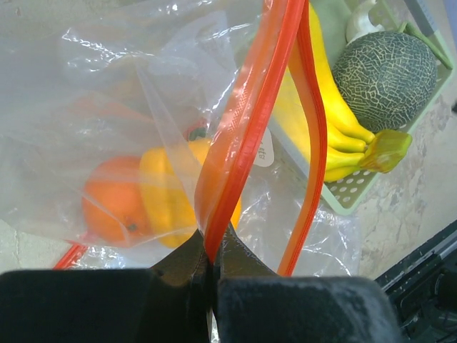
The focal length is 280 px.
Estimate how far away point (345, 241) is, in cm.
39.5
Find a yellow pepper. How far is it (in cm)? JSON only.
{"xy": [167, 205], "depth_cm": 25.1}
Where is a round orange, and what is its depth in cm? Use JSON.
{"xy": [113, 209], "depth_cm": 25.9}
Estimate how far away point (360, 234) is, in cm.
40.8
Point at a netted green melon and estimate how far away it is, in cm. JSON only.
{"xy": [384, 73], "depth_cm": 29.4}
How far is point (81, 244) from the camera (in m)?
0.268
